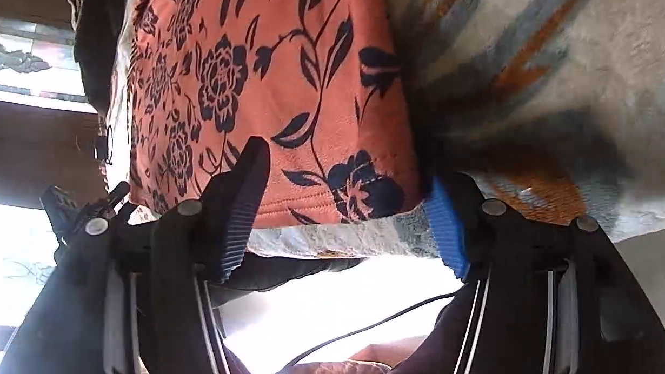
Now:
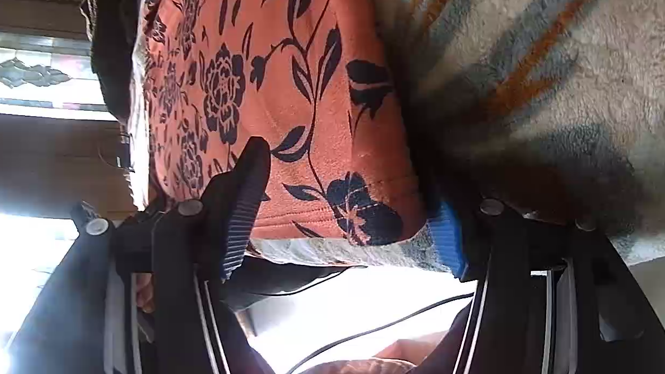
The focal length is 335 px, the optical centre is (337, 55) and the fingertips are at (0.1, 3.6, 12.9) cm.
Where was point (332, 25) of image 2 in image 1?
[344, 17]
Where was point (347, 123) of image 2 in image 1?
[354, 108]
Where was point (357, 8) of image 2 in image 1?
[371, 2]
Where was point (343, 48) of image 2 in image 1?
[355, 37]
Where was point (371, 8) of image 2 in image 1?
[384, 3]
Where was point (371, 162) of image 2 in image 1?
[377, 140]
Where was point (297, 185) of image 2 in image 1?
[297, 170]
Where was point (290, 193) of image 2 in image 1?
[288, 179]
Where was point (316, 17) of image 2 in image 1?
[327, 10]
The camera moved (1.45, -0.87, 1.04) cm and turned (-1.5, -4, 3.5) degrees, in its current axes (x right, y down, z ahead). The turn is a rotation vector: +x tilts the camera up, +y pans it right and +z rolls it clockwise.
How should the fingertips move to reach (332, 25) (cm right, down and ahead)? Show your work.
Match in image 1: (344, 17)
Lens distortion: small
Corrected for the turn = (344, 17) rotated by (1.5, 4, -3.5) degrees = (365, 7)
Disparity in x = 365 − 332 = 33 px
Pixels from centre = 365 − 337 = 28 px
Depth = (focal length × move right − pixels from centre × move ahead) ÷ disparity = (335 × 1.45 − 28 × 1.04) ÷ 33 = (485.75 − 29.12) ÷ 33 = 456.63 ÷ 33 = 13.8 cm
Right of the camera = (x − centre x) × depth ÷ focal length = (332 − 337) × 13.8 ÷ 335 = -0.2 cm
Down from the camera = (y − centre y) × depth ÷ focal length = (25 − 55) × 13.8 ÷ 335 = -1.2 cm
Offset = (right, down, depth) − fingertips = (-0.2, -1.2, 13.8) − (0.1, 3.6, 12.9) = (-0.3, -4.8, 0.9) cm
Would the fingertips close on that exact spot? no
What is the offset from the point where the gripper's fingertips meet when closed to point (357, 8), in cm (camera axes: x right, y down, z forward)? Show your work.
Match in image 1: (371, 2)
Lens distortion: small
Corrected for the turn = (371, 2) rotated by (1.5, 4, -3.5) degrees = (391, -10)
Disparity in x = 391 − 357 = 34 px
Pixels from centre = 391 − 337 = 54 px
Depth = (focal length × move right − pixels from centre × move ahead) ÷ disparity = (335 × 1.45 − 54 × 1.04) ÷ 34 = (485.75 − 56.16) ÷ 34 = 429.59 ÷ 34 = 12.6 cm
Right of the camera = (x − centre x) × depth ÷ focal length = (357 − 337) × 12.6 ÷ 335 = 0.8 cm
Down from the camera = (y − centre y) × depth ÷ focal length = (8 − 55) × 12.6 ÷ 335 = -1.8 cm
Offset = (right, down, depth) − fingertips = (0.8, -1.8, 12.6) − (0.1, 3.6, 12.9) = (0.7, -5.4, -0.3) cm
Would the fingertips close on that exact spot? no
